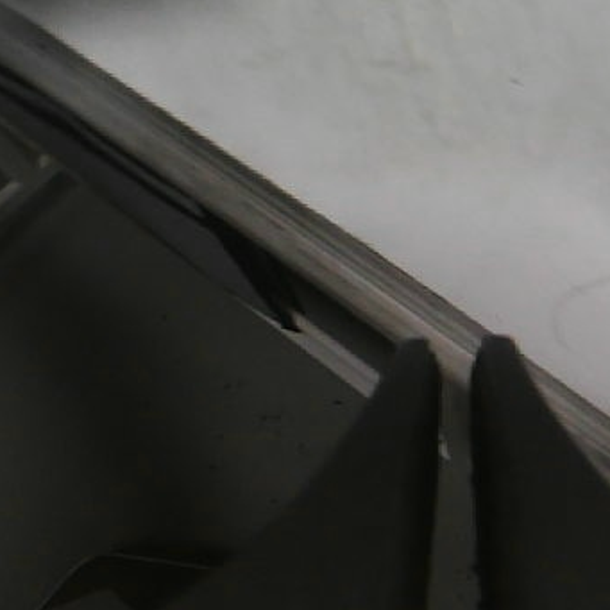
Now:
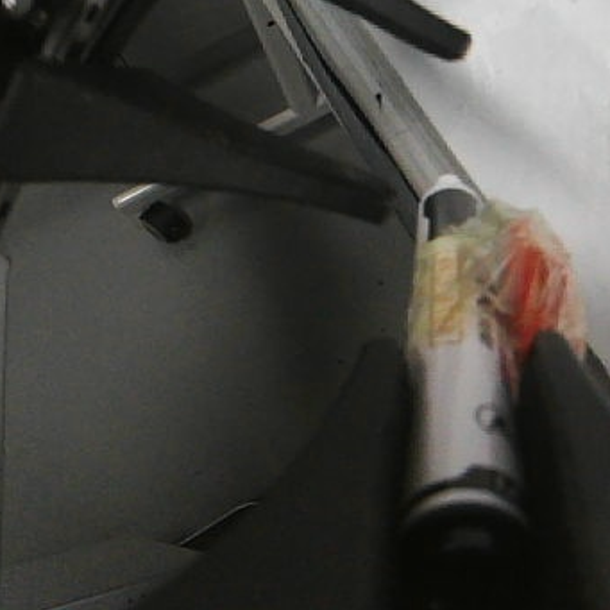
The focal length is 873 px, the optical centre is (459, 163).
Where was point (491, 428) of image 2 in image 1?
moved
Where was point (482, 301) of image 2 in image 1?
out of view
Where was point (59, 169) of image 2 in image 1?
moved
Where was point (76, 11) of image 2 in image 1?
out of view
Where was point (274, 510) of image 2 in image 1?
on the gripper
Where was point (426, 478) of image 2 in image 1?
moved
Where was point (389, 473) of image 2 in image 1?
on the gripper
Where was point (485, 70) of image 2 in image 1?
out of view
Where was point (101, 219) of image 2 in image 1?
out of view
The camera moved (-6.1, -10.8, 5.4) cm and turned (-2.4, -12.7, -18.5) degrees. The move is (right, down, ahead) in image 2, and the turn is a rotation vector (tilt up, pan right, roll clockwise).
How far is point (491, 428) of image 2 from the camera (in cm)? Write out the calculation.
Same point in image 1: it moved, so can't triangulate
Estimated depth ≈ 9.5 cm
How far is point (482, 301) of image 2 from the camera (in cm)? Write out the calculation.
Same point in image 1: out of view, so can't triangulate
Estimated depth ≈ 12.9 cm
